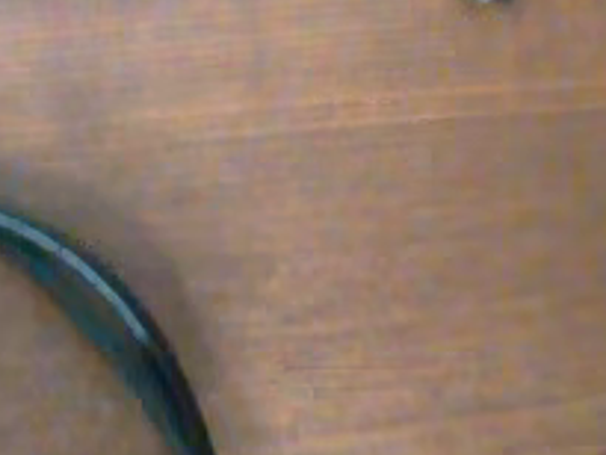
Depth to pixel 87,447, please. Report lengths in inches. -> 7.3 inches.
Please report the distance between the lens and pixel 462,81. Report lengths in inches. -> 9.7 inches.
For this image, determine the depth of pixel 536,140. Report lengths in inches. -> 9.5 inches.
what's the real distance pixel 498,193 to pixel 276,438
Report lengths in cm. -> 8.2 centimeters.
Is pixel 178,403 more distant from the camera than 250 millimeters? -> No.
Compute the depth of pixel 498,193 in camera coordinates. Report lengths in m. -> 0.232 meters.
